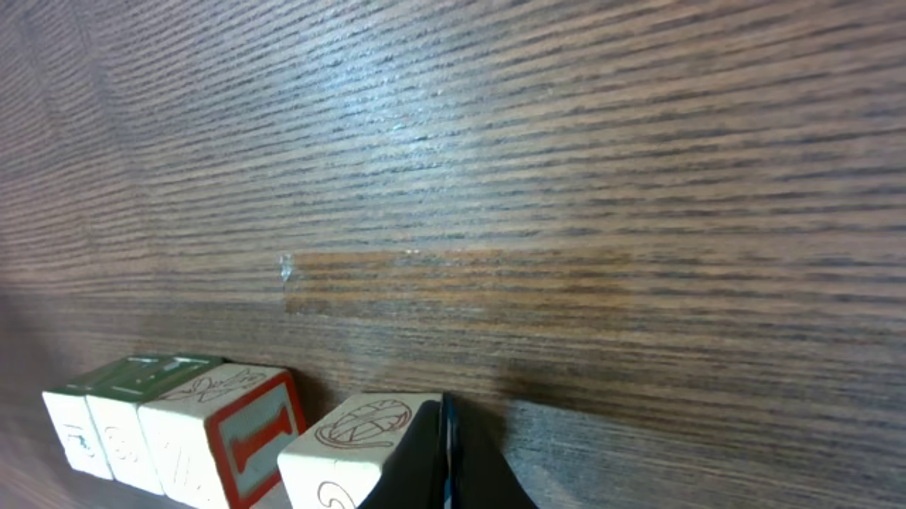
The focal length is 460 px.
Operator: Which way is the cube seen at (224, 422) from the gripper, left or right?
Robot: I'd say left.
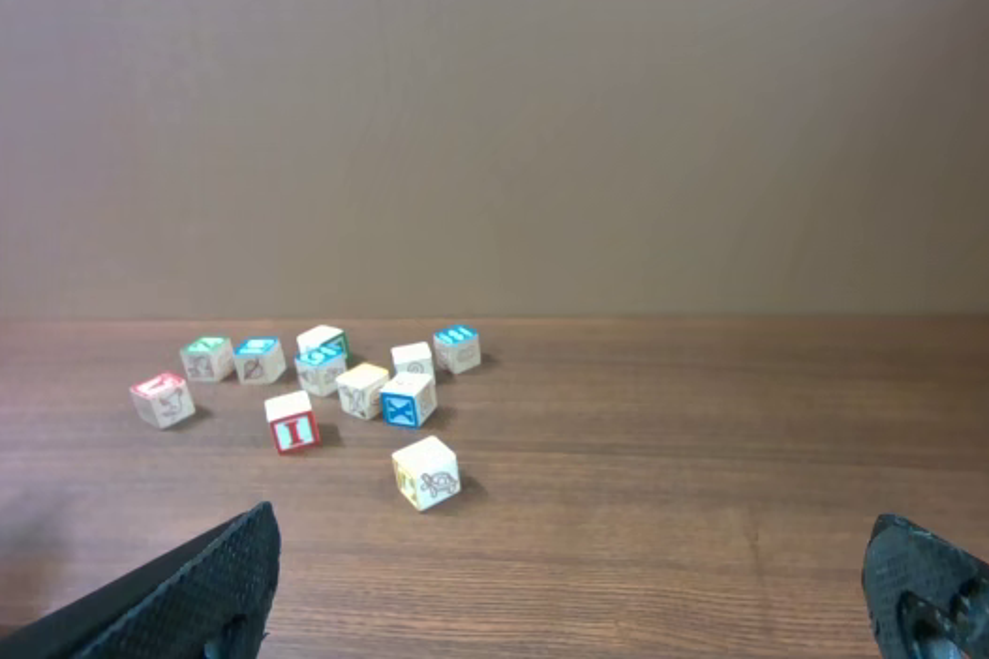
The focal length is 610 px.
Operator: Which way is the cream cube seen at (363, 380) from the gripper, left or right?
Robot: I'd say left.
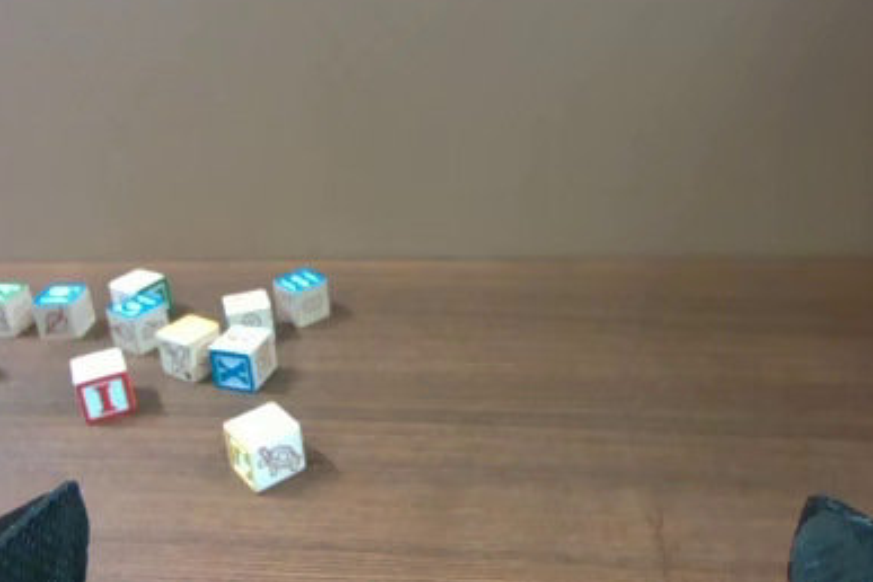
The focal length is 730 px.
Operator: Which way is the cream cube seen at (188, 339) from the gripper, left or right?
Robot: I'd say left.
